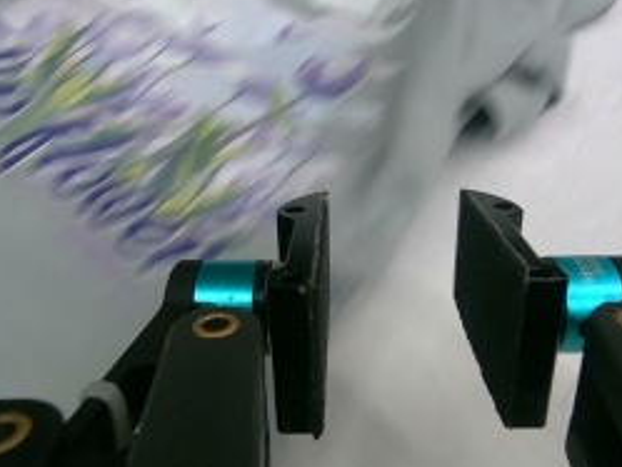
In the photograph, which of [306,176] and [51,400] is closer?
[51,400]

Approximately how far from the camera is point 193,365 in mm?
66

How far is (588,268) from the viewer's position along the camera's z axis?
0.08 m

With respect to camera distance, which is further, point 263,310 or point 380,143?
point 380,143

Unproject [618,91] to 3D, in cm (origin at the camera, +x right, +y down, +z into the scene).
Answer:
(13.1, -6.1, 22.4)

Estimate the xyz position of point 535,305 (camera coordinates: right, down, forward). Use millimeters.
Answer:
(32, 10, 76)

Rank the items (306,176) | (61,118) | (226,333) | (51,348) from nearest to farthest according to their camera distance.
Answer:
(226,333)
(51,348)
(306,176)
(61,118)

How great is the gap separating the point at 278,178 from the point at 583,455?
0.15m

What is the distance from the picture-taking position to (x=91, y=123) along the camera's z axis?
231 millimetres

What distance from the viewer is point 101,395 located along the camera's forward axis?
0.07 m

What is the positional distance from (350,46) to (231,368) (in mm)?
222

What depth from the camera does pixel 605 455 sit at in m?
0.07

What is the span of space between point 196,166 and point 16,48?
0.418 feet

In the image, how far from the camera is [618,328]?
6.7cm

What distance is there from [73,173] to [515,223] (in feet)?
0.57

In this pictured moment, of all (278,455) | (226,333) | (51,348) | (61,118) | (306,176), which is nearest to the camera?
(226,333)

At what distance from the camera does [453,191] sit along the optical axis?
194 mm

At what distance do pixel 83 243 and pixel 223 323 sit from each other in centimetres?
13.3

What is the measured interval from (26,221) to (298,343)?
0.16 meters

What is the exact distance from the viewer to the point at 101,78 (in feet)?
0.82

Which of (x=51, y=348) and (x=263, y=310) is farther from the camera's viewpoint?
(x=51, y=348)

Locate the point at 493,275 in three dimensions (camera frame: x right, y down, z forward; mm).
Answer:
(31, 7, 90)

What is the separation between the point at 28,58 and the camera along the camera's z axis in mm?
261
